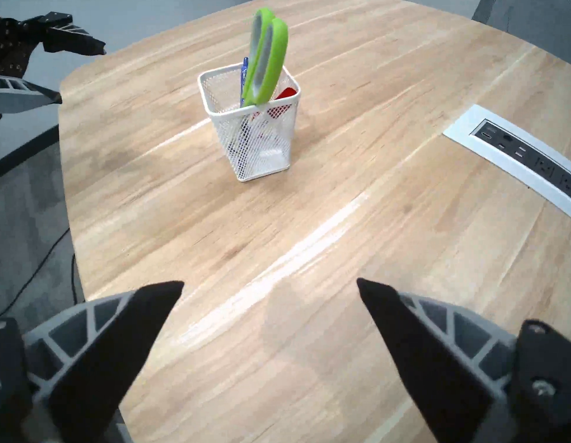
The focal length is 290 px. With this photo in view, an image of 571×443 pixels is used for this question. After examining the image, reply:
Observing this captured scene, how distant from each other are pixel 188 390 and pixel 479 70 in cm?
70.0

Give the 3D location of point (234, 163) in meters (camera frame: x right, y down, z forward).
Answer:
(-0.058, -0.066, 0.319)

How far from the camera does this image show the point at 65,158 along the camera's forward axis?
404mm

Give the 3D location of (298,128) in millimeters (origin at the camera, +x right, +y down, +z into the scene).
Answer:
(21, -136, 410)

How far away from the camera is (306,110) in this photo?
1.429ft

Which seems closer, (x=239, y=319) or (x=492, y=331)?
(x=492, y=331)

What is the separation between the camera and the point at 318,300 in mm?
264

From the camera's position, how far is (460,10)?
6.482ft

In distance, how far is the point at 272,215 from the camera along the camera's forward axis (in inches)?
12.69

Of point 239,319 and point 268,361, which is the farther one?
point 239,319

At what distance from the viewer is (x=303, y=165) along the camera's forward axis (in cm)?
36.5

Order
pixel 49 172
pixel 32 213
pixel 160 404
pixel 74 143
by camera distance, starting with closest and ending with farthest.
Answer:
pixel 160 404
pixel 74 143
pixel 32 213
pixel 49 172

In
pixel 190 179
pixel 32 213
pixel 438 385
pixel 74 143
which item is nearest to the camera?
pixel 438 385

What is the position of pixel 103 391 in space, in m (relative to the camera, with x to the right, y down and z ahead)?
(-0.047, 0.045, 0.065)

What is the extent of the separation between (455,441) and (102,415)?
0.291 ft

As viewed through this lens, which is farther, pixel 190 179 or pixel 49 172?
pixel 49 172

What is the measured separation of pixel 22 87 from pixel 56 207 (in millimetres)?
1505

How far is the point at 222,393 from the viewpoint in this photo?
0.724 ft

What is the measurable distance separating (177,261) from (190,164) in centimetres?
14.8

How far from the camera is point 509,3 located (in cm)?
165.7

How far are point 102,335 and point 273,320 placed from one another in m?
0.200

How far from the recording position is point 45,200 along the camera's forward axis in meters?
1.357

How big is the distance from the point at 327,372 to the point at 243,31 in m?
0.749
